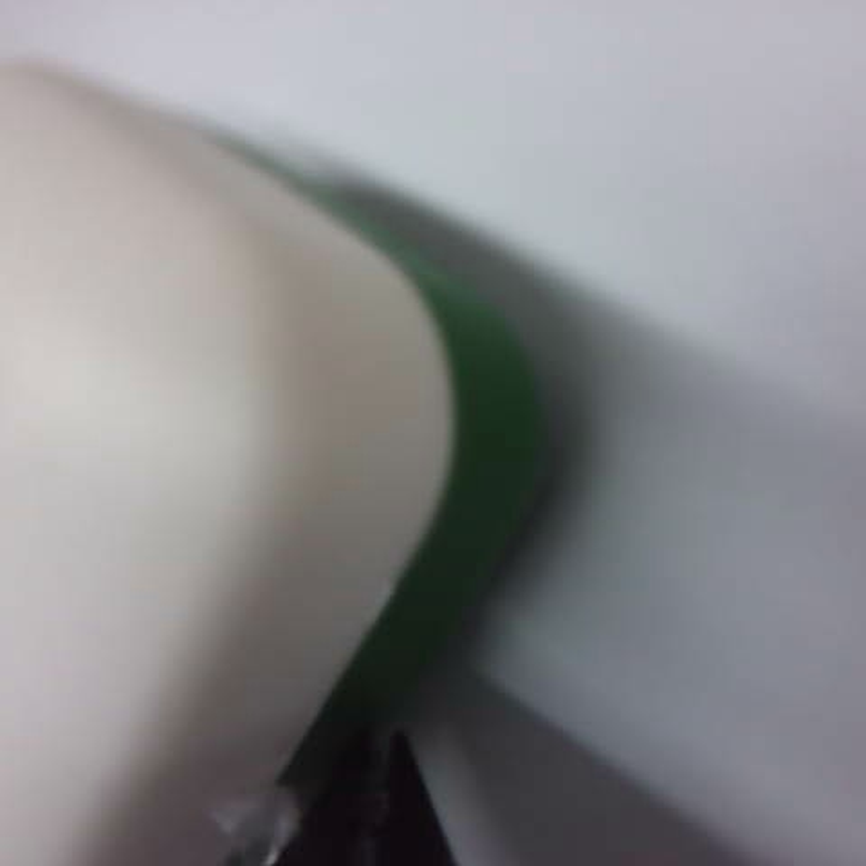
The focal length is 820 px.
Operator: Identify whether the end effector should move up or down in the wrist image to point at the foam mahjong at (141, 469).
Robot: up
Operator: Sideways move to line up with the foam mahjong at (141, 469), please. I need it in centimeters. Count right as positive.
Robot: -1.9
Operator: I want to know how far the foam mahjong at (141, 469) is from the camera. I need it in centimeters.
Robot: 7.4
